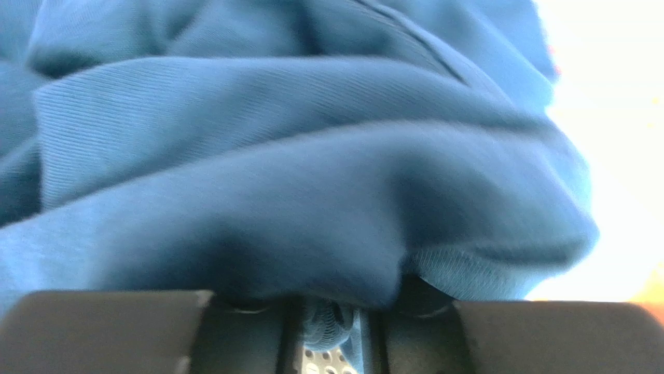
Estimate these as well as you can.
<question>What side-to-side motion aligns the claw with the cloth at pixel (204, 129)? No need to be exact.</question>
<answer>left: 33 mm</answer>
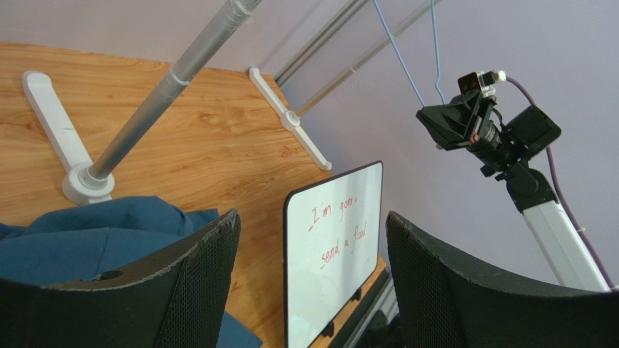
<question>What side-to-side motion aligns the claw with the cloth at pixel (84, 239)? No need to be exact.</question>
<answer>left: 239 mm</answer>
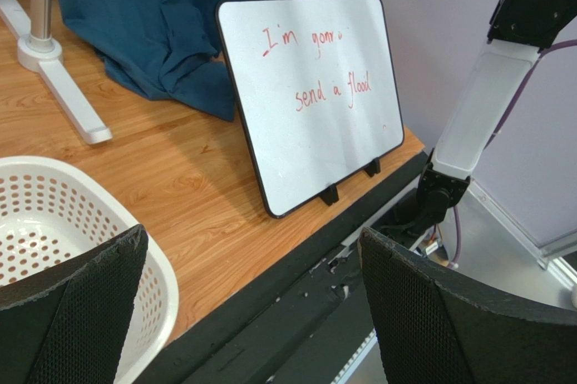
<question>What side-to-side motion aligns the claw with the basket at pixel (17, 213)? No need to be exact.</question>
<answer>left: 258 mm</answer>
